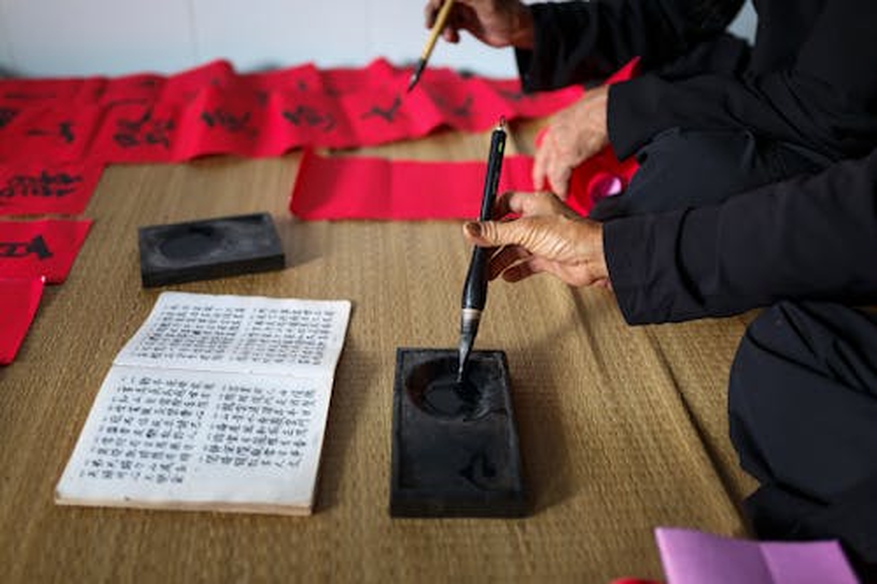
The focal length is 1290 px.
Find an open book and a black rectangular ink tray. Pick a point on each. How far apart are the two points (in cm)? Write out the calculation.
Open book: pixel (211, 409), depth ~ 111.1 cm
Black rectangular ink tray: pixel (455, 437), depth ~ 108.7 cm
Offset across the image ~ 21.1 cm
Depth offset = 111.1 - 108.7 = 2.4 cm
Straight-line distance = sqrt(offset across the image**2 + depth offset**2) = sqrt(21.1**2 + 2.4**2) = 21.2 cm
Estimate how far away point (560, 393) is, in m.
1.182
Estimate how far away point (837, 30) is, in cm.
121.9
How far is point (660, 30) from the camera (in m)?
1.508
